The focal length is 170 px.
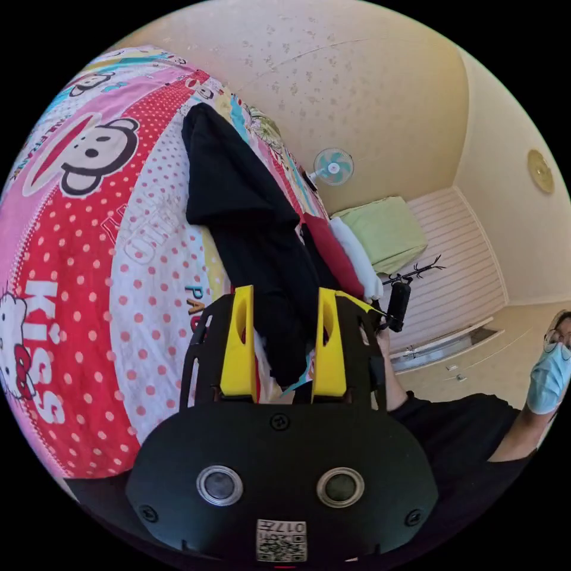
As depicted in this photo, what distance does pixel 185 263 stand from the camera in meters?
0.17

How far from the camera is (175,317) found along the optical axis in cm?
13.7

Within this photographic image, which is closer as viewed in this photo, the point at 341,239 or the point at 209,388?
the point at 209,388

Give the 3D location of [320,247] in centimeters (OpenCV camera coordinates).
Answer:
(10.9, -15.5, 56.9)

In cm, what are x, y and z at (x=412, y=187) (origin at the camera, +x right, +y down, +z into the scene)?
(175.0, -148.0, 171.9)

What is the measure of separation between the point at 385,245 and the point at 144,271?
236.5 centimetres

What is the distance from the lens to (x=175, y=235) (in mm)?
165

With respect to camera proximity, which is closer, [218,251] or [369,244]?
[218,251]

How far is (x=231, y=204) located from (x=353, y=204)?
2.33m

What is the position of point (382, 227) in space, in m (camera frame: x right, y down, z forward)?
(1.253, -0.864, 1.952)

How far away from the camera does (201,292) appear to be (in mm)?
175

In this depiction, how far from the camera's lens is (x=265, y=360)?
224 mm

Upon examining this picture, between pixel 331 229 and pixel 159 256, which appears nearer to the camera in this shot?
pixel 159 256

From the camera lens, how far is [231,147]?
8.62 inches

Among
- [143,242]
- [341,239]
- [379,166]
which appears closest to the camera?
[143,242]

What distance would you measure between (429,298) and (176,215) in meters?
2.69

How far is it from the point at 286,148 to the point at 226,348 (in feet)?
5.33

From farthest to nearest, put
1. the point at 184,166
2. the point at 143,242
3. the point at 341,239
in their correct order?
the point at 341,239 → the point at 184,166 → the point at 143,242

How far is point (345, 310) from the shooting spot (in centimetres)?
9.8

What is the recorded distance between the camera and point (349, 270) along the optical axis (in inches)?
21.06

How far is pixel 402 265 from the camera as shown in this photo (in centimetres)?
196.0

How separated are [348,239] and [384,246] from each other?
1.76 meters

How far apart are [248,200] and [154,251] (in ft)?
0.45
